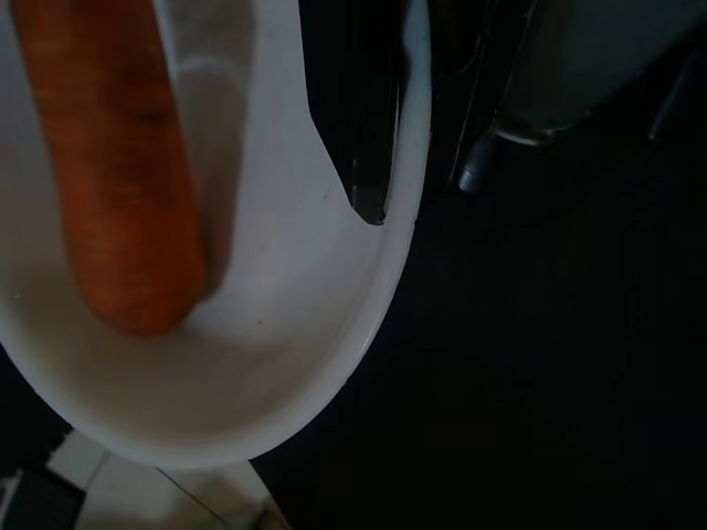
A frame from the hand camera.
whats closer to the camera the carrot near x=112, y=165 or the surface at x=368, y=182
Reply in plain English.
=> In the depth comparison of the carrot near x=112, y=165 and the surface at x=368, y=182, the closer one is the surface at x=368, y=182.
I'd like the distance from the camera to the surface at x=126, y=329. No need to be exact. Reply in plain English.
=> From the lens, the surface at x=126, y=329 is about 13 cm away.
What distance separates the surface at x=75, y=166 from the camera? No need to be exact. Reply in plain English.
=> From where the picture was taken, the surface at x=75, y=166 is about 12 cm away.
So how far away from us is the surface at x=97, y=343 in this picture? No need to be exact. Reply in plain English.
=> As far as I can tell, the surface at x=97, y=343 is 13 cm from the camera.
depth from camera for the surface at x=317, y=276
No need to be exact. Reply in plain English.
=> The distance between the camera and the surface at x=317, y=276 comes out to 12 cm.
Range to the surface at x=419, y=145? No need to be exact. Reply in plain English.
=> The surface at x=419, y=145 sits 7 cm from the camera.
If I'm looking through this camera, how far away is the surface at x=452, y=115? No need to be exact. Reply in plain English.
=> The distance between the lens and the surface at x=452, y=115 is 7 cm.
